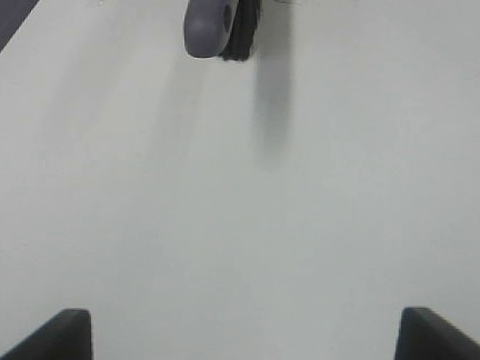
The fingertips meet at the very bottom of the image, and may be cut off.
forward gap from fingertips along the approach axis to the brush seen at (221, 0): 26.5 cm.
